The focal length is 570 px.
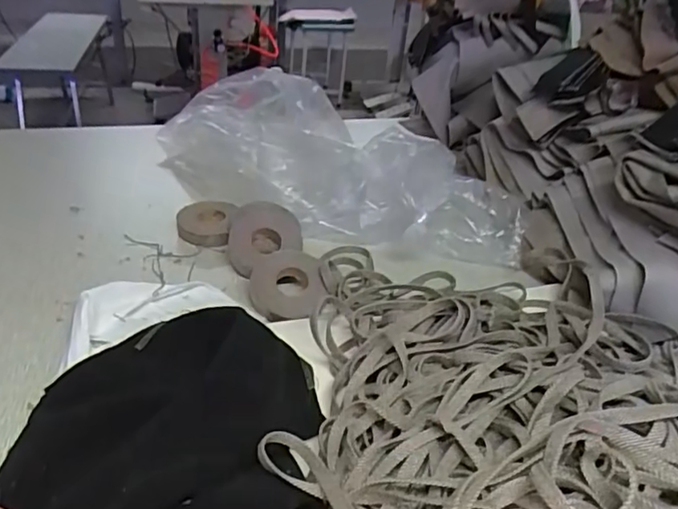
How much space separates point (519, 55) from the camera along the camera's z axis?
1.031 metres

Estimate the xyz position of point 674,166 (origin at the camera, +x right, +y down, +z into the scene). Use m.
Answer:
(0.357, -0.094, 0.608)

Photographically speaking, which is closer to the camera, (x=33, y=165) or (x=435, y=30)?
(x=33, y=165)

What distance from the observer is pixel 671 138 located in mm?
624

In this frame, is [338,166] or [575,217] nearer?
[575,217]

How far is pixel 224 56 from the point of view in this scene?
233.1cm

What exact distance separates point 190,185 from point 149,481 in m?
0.552

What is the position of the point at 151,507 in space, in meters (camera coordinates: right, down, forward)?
(-0.141, 0.189, 0.421)

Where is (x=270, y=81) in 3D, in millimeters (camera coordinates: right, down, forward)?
(-115, -292, 951)

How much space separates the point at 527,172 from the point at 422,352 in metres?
0.451

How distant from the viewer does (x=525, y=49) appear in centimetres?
102.4

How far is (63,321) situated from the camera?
0.605 meters

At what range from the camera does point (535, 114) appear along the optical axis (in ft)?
2.720

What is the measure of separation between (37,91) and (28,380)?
2303 mm

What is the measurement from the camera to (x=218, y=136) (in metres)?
0.894

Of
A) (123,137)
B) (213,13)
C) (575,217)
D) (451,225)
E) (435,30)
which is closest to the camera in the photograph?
(575,217)

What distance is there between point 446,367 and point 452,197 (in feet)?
1.018

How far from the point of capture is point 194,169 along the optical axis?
2.909 feet

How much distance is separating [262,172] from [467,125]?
42.4cm

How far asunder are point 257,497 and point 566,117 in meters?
0.676

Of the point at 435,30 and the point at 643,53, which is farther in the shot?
the point at 435,30

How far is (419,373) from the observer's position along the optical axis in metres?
0.514

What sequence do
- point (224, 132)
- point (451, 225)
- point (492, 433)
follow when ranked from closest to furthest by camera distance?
point (492, 433)
point (451, 225)
point (224, 132)
